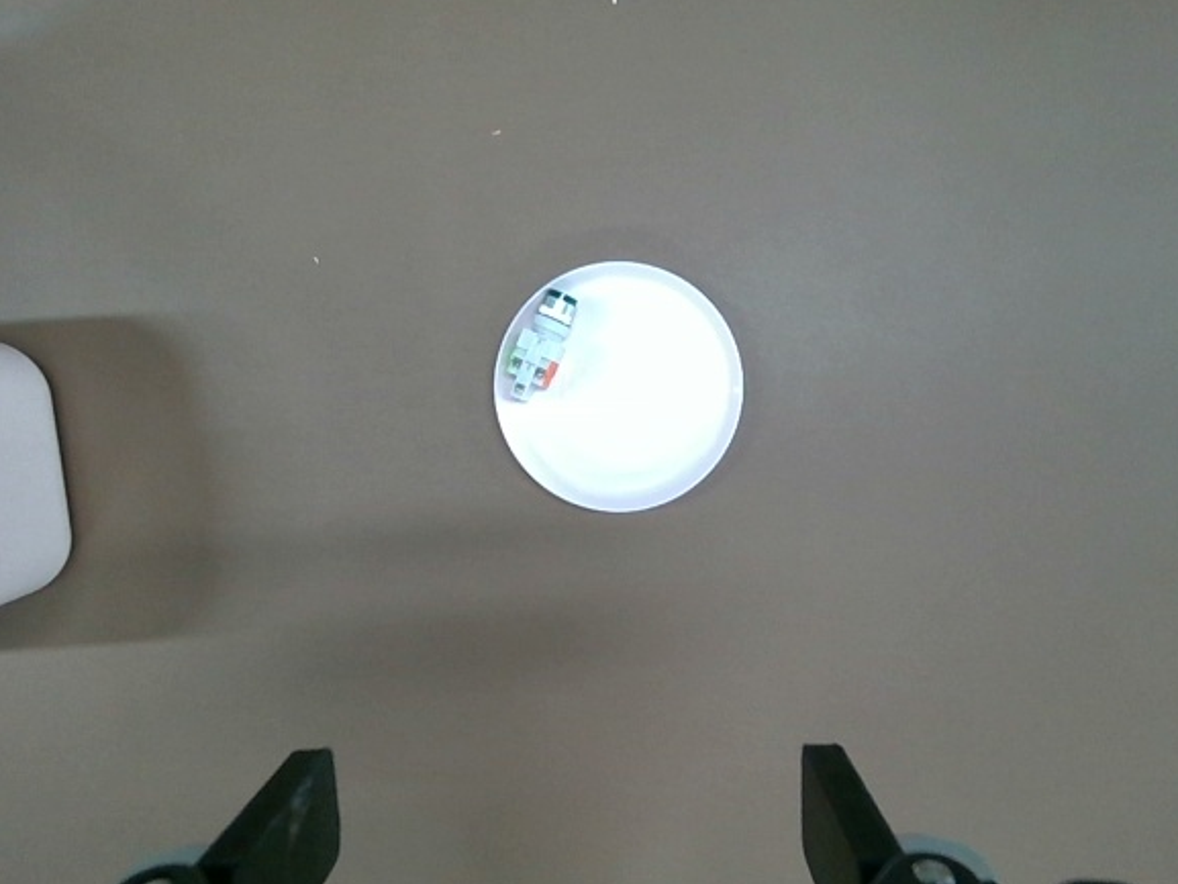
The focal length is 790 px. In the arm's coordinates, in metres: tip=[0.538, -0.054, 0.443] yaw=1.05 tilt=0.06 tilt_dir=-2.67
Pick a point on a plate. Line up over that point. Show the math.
Plate: at (631, 421)
Spot straight below the gripper: (632, 507)
Gap right in the picture ≈ 0.000 m
Gap up in the picture ≈ 0.064 m
Picture right, in the arm's axes = (cos(yaw), sin(yaw)) = (cos(1.05), sin(1.05)) = (0.498, 0.867)
Picture up, in the arm's axes = (-sin(yaw), cos(yaw)) = (-0.867, 0.498)
Move = gap right × picture right + gap up × picture up = 0.000 × (0.498, 0.867) + 0.064 × (-0.867, 0.498) = (-0.055, 0.032) m
Goal = tip + move = (0.538, -0.054) + (-0.055, 0.032) = (0.483, -0.022) m
Distance to move = √((-0.055)² + 0.032²) = 0.064 m
Lined up to begin with (within 0.02 m)? 0.064 ≥ 0.02, so no
